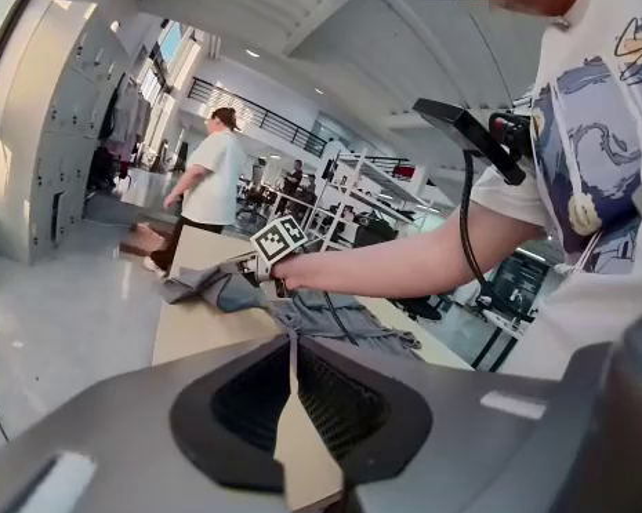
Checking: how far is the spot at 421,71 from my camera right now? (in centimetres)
168.5 cm from the camera.
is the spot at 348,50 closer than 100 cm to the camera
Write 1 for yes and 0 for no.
0
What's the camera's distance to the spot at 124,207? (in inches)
It's about 70.6 in away.
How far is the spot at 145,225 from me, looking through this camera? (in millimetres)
Approximately 1808 mm.
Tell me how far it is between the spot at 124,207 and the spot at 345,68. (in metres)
Estimated: 3.329 m.
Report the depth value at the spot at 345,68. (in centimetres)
It's 210.4 cm away.
